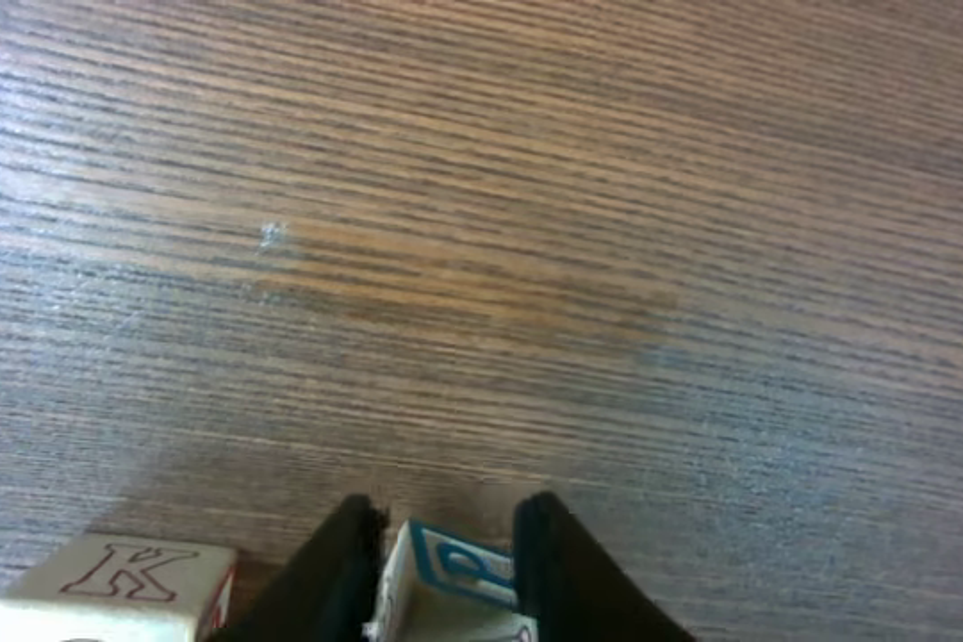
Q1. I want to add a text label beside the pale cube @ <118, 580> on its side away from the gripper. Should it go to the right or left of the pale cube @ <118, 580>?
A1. left

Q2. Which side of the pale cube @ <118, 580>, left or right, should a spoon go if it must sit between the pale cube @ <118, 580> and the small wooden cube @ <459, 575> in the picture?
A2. right

